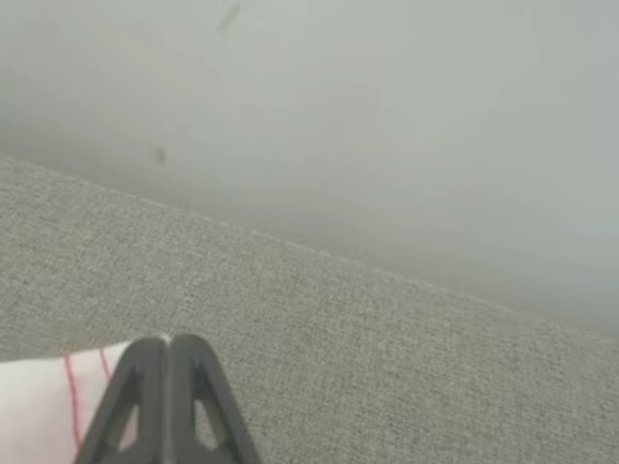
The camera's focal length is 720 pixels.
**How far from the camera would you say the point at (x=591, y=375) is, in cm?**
21.5 centimeters.

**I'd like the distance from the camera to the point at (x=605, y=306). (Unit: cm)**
38.4 centimeters.

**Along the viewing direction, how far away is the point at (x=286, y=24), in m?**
0.328 meters.

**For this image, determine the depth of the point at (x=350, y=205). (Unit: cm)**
37.9 centimeters.

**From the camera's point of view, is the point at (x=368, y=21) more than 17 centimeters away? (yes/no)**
Yes.

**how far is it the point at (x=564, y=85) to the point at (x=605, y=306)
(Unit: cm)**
12.5 centimeters.

